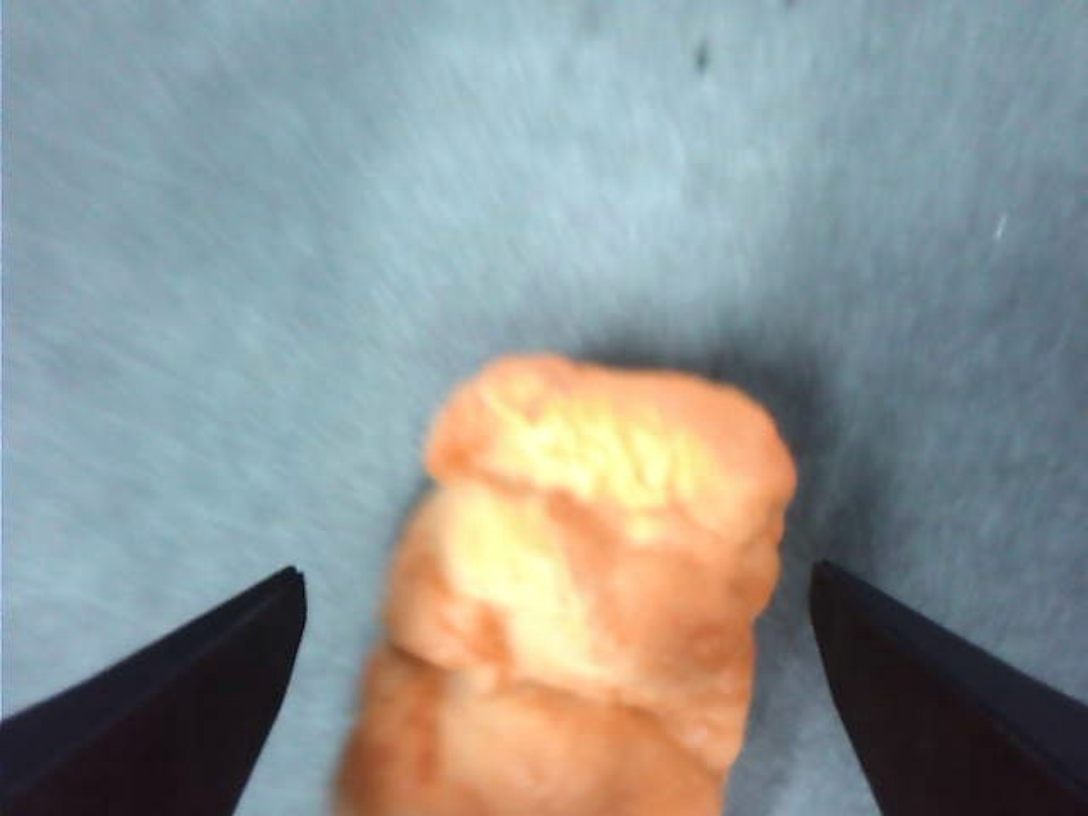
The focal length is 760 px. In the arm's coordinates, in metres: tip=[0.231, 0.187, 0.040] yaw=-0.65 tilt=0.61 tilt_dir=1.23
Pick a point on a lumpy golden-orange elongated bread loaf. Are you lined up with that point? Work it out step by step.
Lumpy golden-orange elongated bread loaf: at (587, 595)
Spot straight below the gripper: (563, 589)
Offset right in the picture: about 0.007 m
Offset up in the picture: about -0.001 m
Picture right, in the arm's axes = (cos(yaw), sin(yaw)) = (cos(-0.65), sin(-0.65)) = (0.796, -0.605)
Picture up, in the arm's axes = (-sin(yaw), cos(yaw)) = (0.605, 0.796)
Move = offset right * picture right + offset up * picture up = 0.007 * (0.796, -0.605) + (-0.001) * (0.605, 0.796) = (0.005, -0.005) m
Target = tip + move = (0.231, 0.187) + (0.005, -0.005) = (0.236, 0.182) m
Length of the move = sqrt(0.005^2 + (-0.005)^2) = 0.007 m
Lined up (within 0.02 m)? 0.007 < 0.02, so yes
